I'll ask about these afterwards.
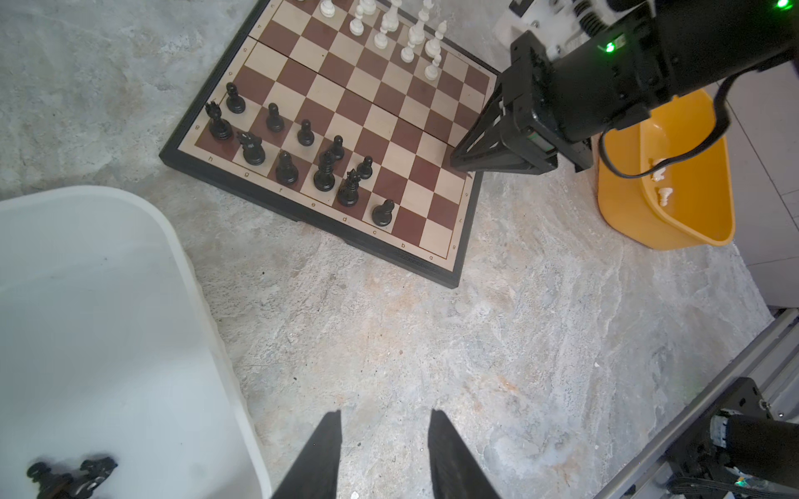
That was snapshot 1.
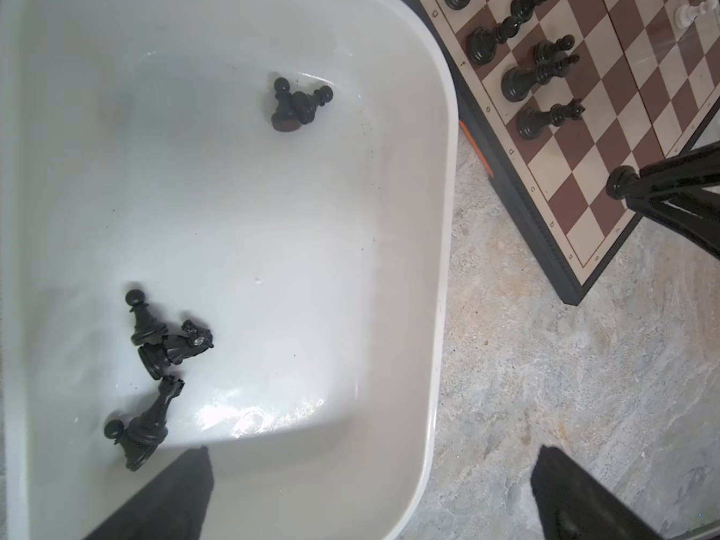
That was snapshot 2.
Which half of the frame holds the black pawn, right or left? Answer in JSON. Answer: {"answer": "right"}
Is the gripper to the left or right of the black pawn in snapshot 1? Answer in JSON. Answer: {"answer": "right"}
